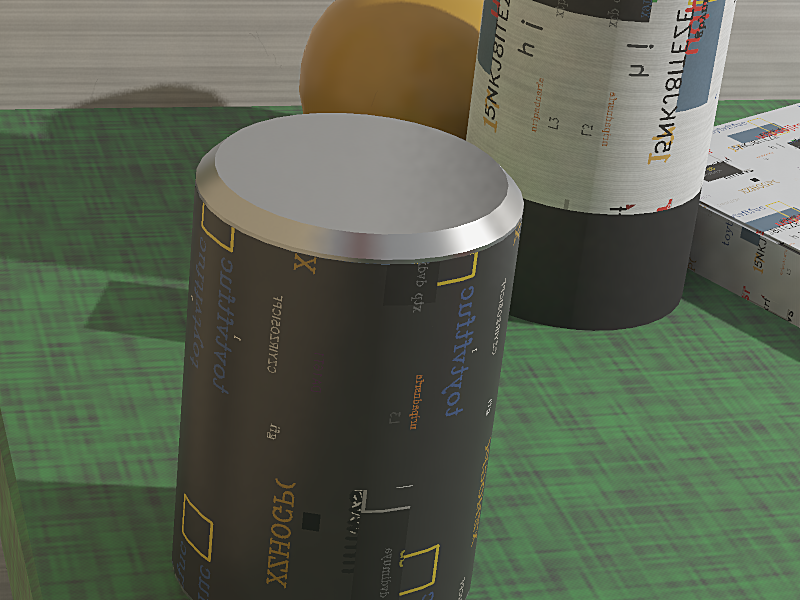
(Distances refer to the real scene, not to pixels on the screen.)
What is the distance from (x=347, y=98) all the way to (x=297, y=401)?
0.252m

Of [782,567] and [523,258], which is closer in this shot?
[782,567]

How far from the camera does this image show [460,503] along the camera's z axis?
0.484 meters

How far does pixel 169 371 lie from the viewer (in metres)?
0.602

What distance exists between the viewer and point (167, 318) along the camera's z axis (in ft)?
2.070

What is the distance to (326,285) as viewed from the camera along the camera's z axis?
0.442 m

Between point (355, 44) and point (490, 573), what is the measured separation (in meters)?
0.226

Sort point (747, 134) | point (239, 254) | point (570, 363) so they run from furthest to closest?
point (747, 134) → point (570, 363) → point (239, 254)

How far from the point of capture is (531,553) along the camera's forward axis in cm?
53.8

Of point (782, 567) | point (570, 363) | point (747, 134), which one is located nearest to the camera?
point (782, 567)

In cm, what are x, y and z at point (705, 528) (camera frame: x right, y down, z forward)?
(8.1, 6.1, 55.7)

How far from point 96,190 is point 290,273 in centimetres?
27.7

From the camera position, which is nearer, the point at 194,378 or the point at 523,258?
the point at 194,378

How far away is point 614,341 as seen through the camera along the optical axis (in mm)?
647

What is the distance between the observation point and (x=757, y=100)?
846 mm

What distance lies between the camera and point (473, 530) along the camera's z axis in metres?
0.497

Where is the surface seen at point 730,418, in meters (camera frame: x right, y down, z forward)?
(0.096, 0.035, 0.611)

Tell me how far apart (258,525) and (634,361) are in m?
0.196

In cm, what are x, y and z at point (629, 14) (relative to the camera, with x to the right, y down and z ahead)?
(6.6, -8.2, 60.4)

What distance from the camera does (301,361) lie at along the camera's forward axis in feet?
1.480

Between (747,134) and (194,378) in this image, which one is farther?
(747,134)

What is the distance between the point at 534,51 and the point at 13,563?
213 millimetres

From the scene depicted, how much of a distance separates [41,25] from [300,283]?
341 millimetres
